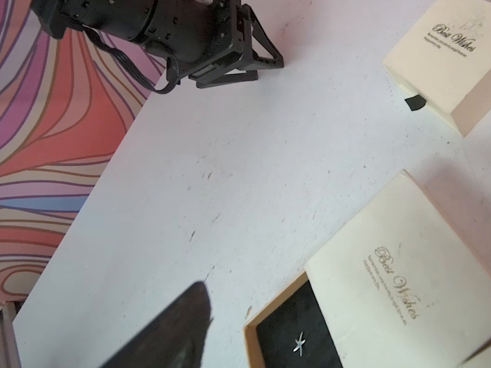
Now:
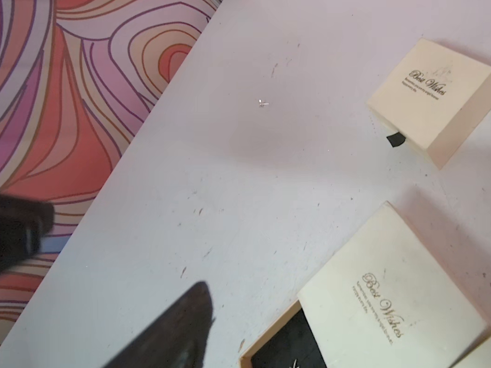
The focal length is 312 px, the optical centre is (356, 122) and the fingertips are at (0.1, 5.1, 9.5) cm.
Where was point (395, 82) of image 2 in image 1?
[416, 38]
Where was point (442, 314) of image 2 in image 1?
[463, 296]
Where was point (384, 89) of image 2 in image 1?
[404, 46]
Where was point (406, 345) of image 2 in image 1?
[422, 328]
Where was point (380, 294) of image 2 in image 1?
[394, 270]
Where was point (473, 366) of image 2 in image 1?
out of view
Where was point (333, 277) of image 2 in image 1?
[343, 250]
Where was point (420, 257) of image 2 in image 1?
[439, 232]
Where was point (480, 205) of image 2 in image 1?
out of view
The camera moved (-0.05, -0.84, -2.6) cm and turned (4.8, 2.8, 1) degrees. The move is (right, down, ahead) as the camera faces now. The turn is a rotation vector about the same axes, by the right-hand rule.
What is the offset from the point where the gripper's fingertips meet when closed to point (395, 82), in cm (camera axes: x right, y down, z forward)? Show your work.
Same point in image 1: (416, 38)
Lens distortion: small, but non-square pixels can throw off triangulation
Depth: about 28.4 cm
Right of the camera: about 3.5 cm
Down from the camera: about -3.4 cm
From the fingertips = (right, down, depth) - fingertips = (3.5, -3.4, 28.4) - (0.1, 5.1, 9.5) = (3.4, -8.5, 18.9) cm
Would closing now pinch that exact spot? no
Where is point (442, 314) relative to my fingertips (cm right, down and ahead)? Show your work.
Same point in image 1: (463, 296)
Lens distortion: small
Corrected for the turn = (463, 296) rotated by (-4.8, -2.8, -1) degrees = (455, 327)
Disparity in x = 455 - 442 = 13 px
Pixels from centre = 455 - 356 = 99 px
Depth = (focal length * move right - pixels from centre * move ahead) / disparity = (312 * (-0.05) - 99 * (-2.6)) / 13 = (-15.6 - (-257.4)) / 13 = 241.8 / 13 = 18.6 cm
Right of the camera: about 5.1 cm
Down from the camera: about 10.8 cm
From the fingertips = (right, down, depth) - fingertips = (5.1, 10.8, 18.6) - (0.1, 5.1, 9.5) = (5.0, 5.7, 9.1) cm
Would closing now pinch that exact spot? no
